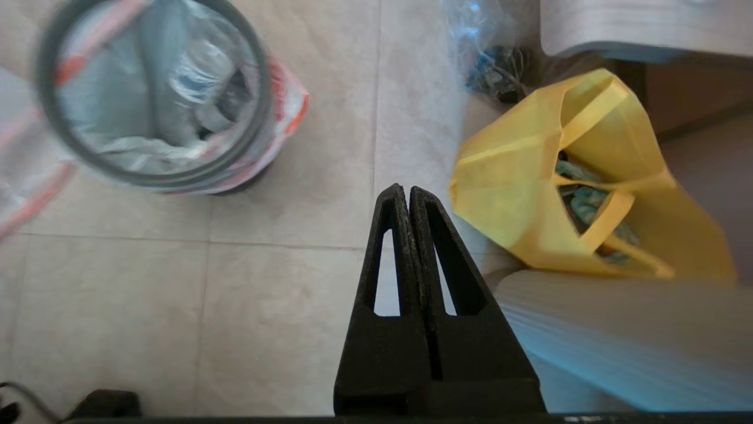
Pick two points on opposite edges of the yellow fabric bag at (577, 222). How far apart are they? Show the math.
Physical span ~ 26.4 cm
Opposite edges: (520, 260), (667, 165)
Apparent span = sqrt((667 - 520)**2 + (260 - 165)**2) = 175 px
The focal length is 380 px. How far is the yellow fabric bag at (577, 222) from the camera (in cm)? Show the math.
Depth = focal length * physical span / apparent span = 380 * 26.4 / 175 = 57.3 cm
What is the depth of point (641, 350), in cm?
34.0
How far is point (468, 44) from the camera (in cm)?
72.6
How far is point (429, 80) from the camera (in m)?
0.774
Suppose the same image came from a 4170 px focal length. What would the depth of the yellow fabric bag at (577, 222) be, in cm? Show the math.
Depth = focal length * physical span / apparent span = 4170 * 26.4 / 175 = 629.1 cm
